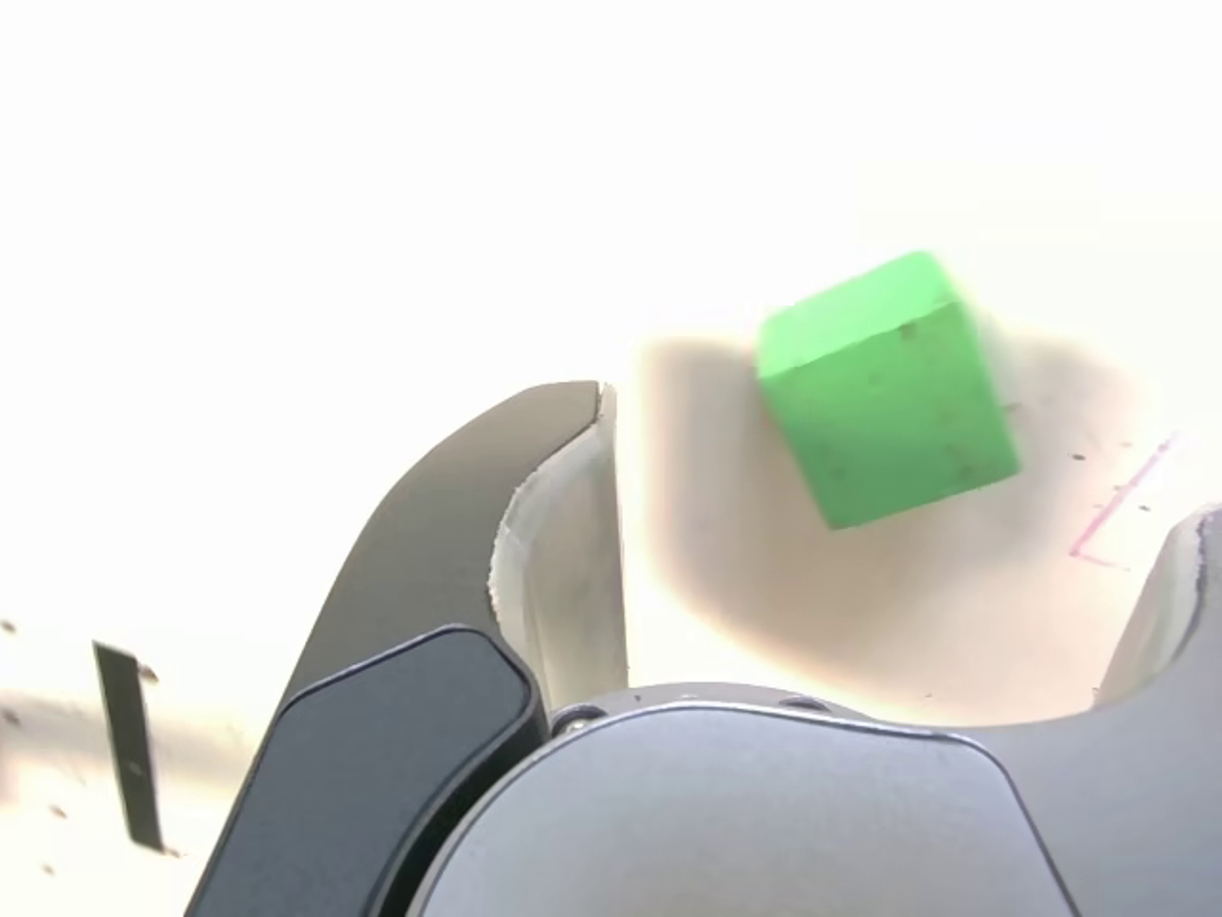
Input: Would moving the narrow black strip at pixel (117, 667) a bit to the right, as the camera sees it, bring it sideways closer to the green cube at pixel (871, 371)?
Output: yes
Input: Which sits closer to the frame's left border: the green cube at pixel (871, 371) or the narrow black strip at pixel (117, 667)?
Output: the narrow black strip
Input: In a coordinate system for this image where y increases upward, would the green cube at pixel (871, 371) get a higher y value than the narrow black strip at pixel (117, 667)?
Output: yes
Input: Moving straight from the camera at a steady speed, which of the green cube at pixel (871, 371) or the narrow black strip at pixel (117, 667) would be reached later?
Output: the narrow black strip
